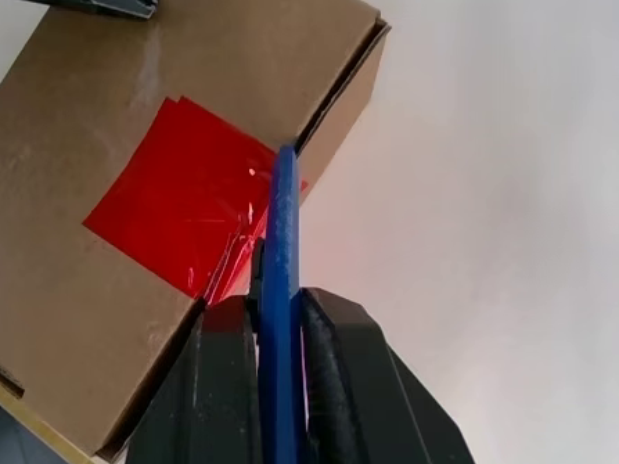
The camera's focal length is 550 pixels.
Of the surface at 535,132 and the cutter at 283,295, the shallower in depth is the cutter at 283,295.
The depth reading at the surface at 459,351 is 18.3 cm.
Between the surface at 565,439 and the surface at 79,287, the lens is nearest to the surface at 79,287.
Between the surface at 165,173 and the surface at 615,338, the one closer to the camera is the surface at 165,173.
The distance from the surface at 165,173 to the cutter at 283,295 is 5.5 cm.
